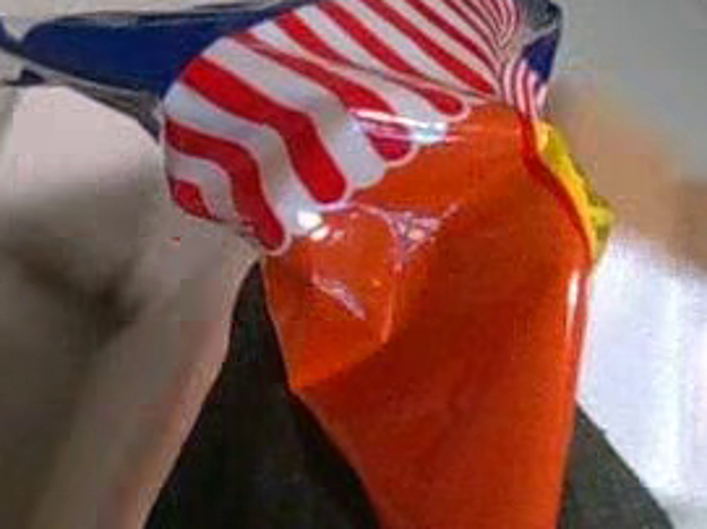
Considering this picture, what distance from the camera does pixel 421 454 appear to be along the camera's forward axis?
0.063 metres

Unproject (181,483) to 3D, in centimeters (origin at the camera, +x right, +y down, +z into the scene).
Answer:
(-1.1, 1.4, 6.9)

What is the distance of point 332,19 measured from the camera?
8.1cm

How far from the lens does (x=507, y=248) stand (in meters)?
0.068

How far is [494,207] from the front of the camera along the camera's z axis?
0.071 m

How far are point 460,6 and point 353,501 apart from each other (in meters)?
0.049

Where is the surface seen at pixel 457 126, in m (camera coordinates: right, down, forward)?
(0.007, -0.009, 0.073)

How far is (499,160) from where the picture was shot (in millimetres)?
73

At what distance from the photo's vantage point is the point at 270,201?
0.220 ft

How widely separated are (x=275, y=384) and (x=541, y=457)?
0.063 ft

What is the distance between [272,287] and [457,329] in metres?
0.012

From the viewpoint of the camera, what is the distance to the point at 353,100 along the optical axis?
0.073m

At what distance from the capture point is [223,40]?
7.7 centimetres

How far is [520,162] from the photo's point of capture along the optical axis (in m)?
0.073

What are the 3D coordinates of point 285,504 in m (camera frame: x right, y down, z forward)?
(-0.004, 0.014, 0.064)
